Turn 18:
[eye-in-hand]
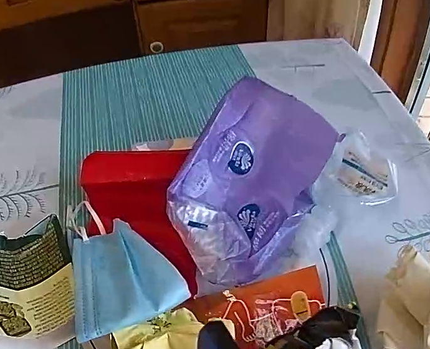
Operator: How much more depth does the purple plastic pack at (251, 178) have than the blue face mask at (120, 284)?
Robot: Around 6.8 centimeters
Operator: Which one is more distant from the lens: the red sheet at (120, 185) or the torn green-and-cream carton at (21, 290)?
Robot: The red sheet
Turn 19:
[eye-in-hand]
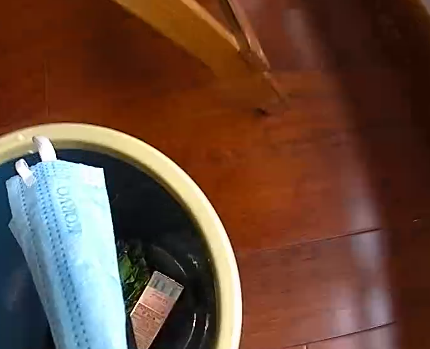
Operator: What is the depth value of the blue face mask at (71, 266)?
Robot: Around 9.1 centimeters
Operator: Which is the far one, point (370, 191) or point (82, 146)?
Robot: Point (370, 191)
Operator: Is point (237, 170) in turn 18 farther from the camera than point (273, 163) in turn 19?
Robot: No
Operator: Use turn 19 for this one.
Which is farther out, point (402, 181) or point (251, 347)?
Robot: Point (402, 181)
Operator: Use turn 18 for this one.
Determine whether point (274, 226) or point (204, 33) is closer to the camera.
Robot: Point (274, 226)
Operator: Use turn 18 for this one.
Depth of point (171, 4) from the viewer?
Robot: Around 87.0 centimeters
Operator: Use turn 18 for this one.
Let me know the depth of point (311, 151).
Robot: Around 28.5 centimeters
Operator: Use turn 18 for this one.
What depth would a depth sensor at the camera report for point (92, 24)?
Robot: Around 86.1 centimeters
